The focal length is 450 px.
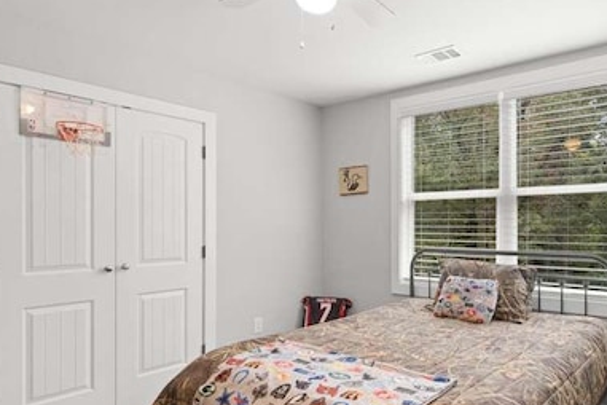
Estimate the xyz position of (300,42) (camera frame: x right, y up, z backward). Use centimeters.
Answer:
(1, 106, -315)

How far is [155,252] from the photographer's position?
355 cm

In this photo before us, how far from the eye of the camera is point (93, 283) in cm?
325

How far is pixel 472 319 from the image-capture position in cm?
268

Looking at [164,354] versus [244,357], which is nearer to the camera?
[244,357]

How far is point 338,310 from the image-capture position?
4.24 m

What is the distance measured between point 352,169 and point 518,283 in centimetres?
206

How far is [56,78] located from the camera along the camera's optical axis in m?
3.18

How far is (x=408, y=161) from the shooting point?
13.3 feet

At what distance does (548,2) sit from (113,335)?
135 inches

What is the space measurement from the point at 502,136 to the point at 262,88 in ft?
7.01

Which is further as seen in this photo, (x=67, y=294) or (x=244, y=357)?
(x=67, y=294)

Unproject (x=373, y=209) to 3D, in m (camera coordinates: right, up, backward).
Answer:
(0.68, -0.07, -4.22)

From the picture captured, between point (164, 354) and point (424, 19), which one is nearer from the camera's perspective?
point (424, 19)

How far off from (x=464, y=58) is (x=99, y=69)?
8.19 feet

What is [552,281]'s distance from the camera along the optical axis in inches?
120

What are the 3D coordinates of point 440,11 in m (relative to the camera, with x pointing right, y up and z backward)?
(0.80, 1.09, -2.57)

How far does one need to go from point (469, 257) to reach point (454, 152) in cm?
91

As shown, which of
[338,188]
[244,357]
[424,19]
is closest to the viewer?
[244,357]

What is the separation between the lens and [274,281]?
4.28 m

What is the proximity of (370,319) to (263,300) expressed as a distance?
5.10ft

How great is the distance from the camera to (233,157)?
4038 millimetres

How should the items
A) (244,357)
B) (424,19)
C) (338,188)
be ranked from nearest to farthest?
(244,357)
(424,19)
(338,188)
